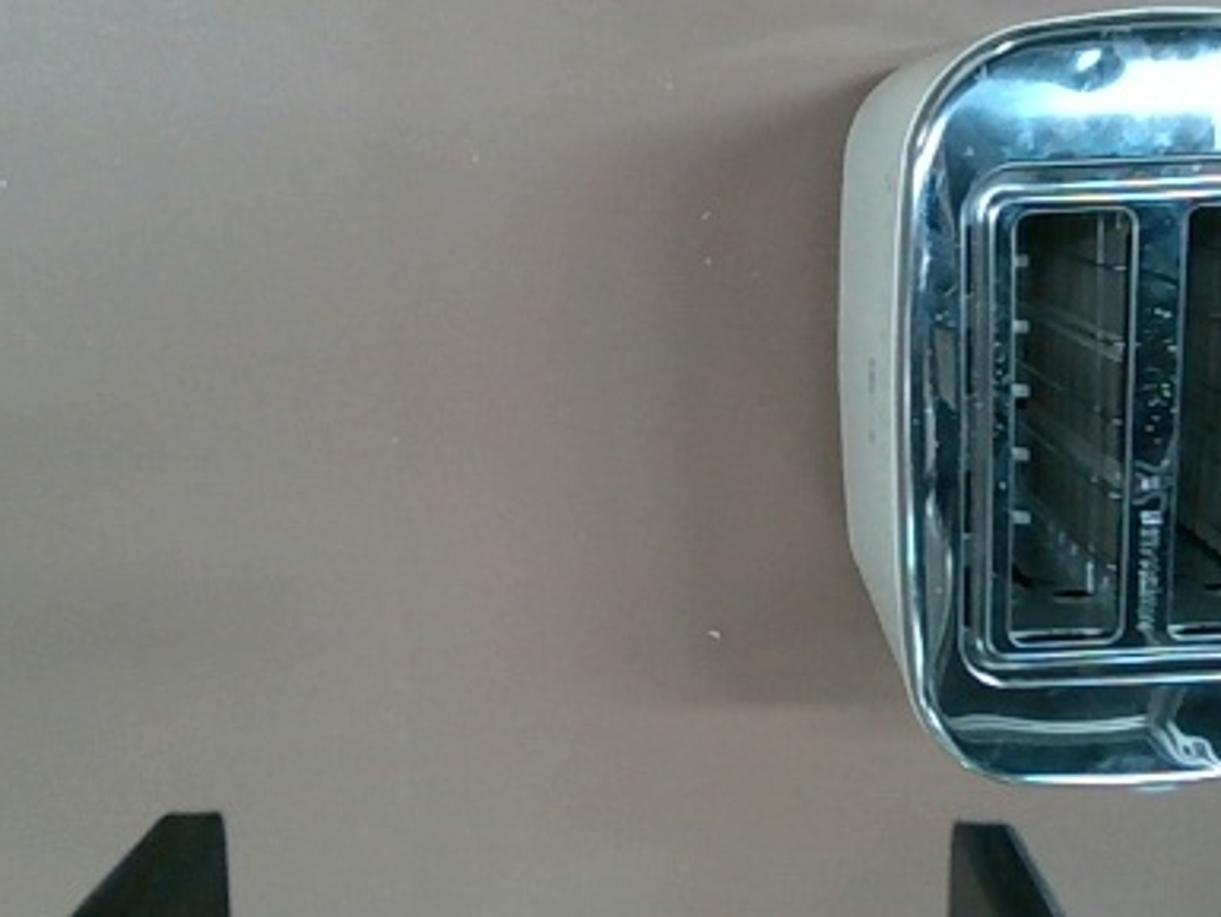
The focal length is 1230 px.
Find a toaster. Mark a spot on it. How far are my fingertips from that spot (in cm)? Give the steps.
Where the fingertips would meet: pixel (599, 848), depth ~ 16.4 cm
Toaster: pixel (1121, 223), depth ~ 38.2 cm
Ahead = object depth - fingertip depth = 38.2 - 16.4 = 21.8 cm
Right of the fingertips ~ 14.8 cm
Down from the fingertips ~ -11.5 cm
Straight-line distance = sqrt(ahead**2 + right**2 + down**2) = sqrt(21.8**2 + 14.8**2 + (-11.5)**2) = 28.7 cm
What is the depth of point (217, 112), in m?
0.544
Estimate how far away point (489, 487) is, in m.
0.576
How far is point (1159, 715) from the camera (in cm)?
40.3
